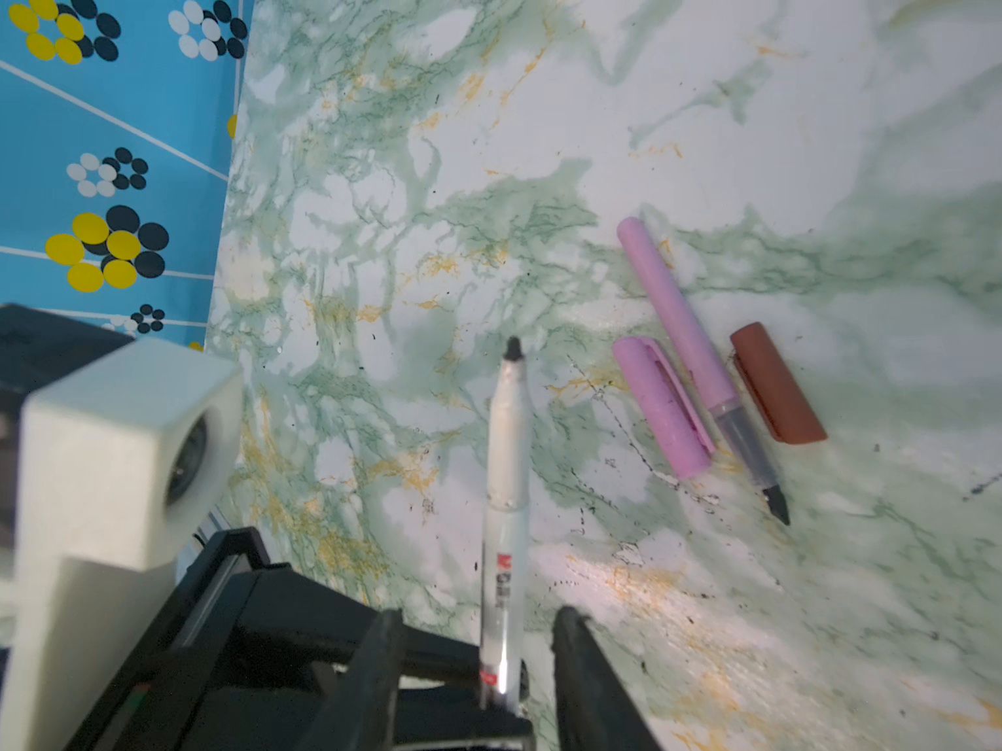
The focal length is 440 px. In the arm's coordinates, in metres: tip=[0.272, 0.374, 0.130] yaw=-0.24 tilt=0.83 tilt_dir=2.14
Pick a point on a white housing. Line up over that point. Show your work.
White housing: at (117, 442)
Where the gripper would land: (497, 614)
Offset right in the image ≈ -0.022 m
Offset up in the image ≈ 0.040 m
Image right, in the arm's axes = (cos(yaw), sin(yaw)) = (cos(-0.24), sin(-0.24)) = (0.971, -0.238)
Image up, in the arm's axes = (-sin(yaw), cos(yaw)) = (0.238, 0.971)
Move = offset right · image right + offset up · image up = -0.022 · (0.971, -0.238) + 0.040 · (0.238, 0.971) = (-0.012, 0.044) m
Target = tip + move = (0.272, 0.374) + (-0.012, 0.044) = (0.260, 0.418) m
Length of the move = √((-0.012)² + 0.044²) = 0.046 m
Already lined up (within 0.02 m)? 0.046 ≥ 0.02, so no
